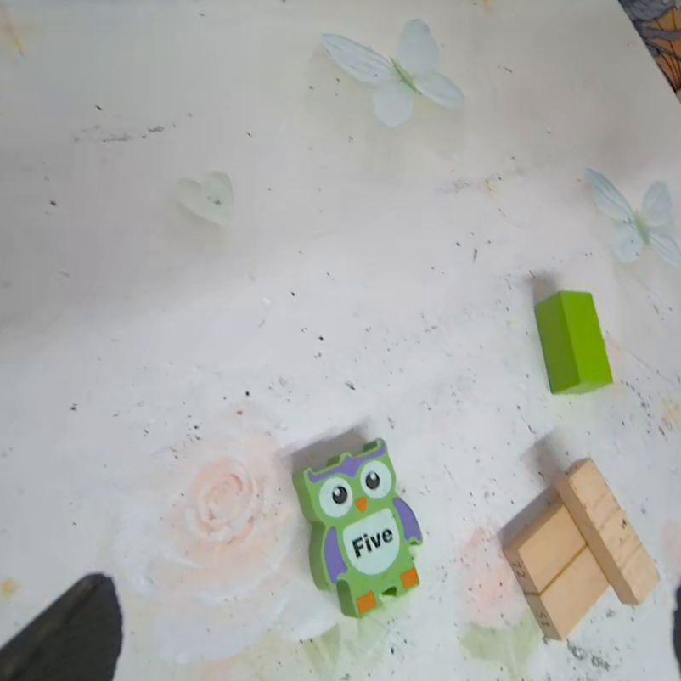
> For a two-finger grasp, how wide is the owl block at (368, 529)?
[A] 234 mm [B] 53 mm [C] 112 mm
B
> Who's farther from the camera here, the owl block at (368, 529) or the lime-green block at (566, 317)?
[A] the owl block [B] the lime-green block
B
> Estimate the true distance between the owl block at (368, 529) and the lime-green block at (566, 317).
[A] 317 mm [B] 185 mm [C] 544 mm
B
